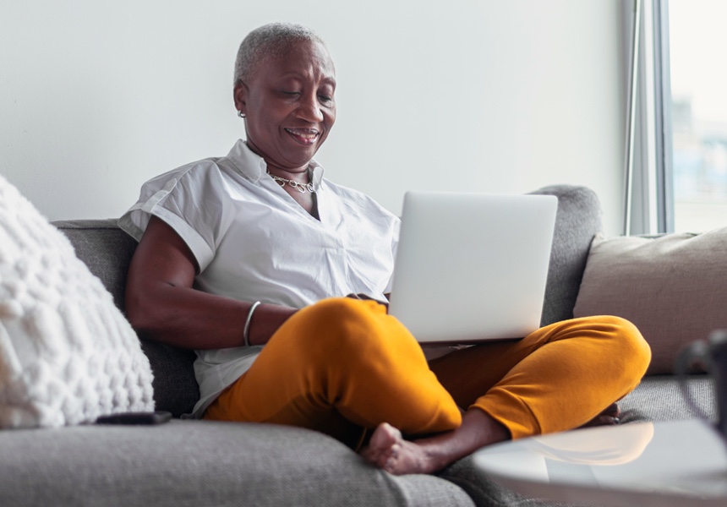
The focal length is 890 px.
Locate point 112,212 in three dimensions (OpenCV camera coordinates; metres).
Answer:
(-0.57, -0.09, 2.02)

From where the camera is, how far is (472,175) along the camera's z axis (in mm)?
2855

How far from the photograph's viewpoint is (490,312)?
1582 mm

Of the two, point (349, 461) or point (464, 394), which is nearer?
point (349, 461)

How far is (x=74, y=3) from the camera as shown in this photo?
195 centimetres

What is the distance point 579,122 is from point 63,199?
1913 millimetres

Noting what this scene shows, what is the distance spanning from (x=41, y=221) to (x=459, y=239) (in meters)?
0.68

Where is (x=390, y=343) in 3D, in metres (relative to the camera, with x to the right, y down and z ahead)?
(0.04, 0.13, 1.32)

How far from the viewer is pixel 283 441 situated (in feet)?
3.96

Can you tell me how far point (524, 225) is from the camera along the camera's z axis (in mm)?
1541

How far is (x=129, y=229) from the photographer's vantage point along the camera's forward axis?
1.76 metres

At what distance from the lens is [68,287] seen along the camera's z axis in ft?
4.46

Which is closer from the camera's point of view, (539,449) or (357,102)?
(539,449)

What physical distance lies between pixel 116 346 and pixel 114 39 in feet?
2.95

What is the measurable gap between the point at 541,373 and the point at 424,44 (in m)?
1.50

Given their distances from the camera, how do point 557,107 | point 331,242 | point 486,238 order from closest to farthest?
point 486,238 < point 331,242 < point 557,107

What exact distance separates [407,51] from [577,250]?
2.69ft

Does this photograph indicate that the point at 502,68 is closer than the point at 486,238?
No

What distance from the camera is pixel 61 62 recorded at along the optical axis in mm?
1919

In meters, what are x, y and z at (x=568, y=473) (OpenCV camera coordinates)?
(0.20, 0.22, 0.88)

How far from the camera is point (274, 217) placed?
183cm

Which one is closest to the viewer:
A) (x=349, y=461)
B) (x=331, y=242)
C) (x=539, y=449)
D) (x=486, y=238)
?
(x=539, y=449)

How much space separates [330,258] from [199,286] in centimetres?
28
